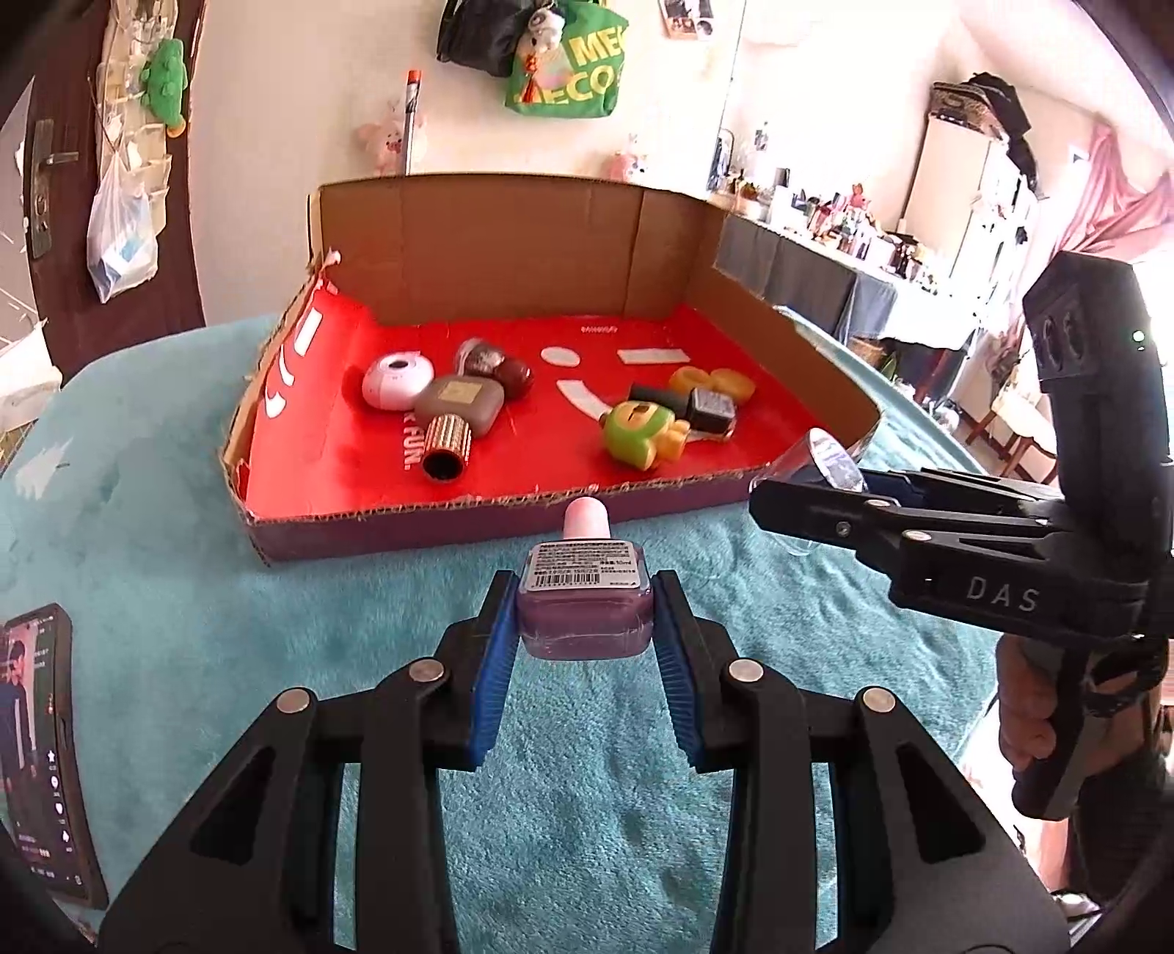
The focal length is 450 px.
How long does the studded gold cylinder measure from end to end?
I'd guess 3.7 centimeters.
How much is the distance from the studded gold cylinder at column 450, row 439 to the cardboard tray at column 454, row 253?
approx 21.1 centimeters
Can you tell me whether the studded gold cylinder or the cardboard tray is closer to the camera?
That's the studded gold cylinder.
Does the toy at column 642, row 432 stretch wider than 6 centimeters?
no
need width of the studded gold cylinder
My estimate is 2.4 centimeters.
